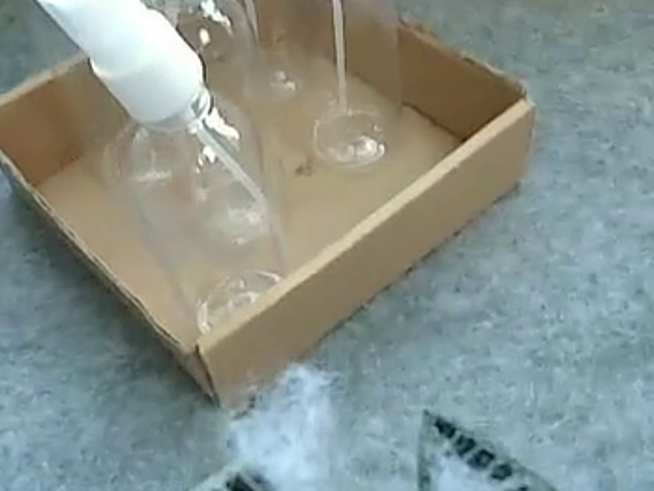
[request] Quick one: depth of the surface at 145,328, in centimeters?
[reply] 30.4 cm
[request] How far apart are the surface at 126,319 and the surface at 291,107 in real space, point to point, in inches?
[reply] 4.4 in
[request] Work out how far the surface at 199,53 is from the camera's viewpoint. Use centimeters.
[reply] 26.9 cm
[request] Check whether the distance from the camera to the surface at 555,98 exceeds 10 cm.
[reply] yes
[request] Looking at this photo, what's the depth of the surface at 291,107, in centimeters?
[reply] 35.6 cm
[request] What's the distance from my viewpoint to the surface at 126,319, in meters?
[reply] 0.308 m
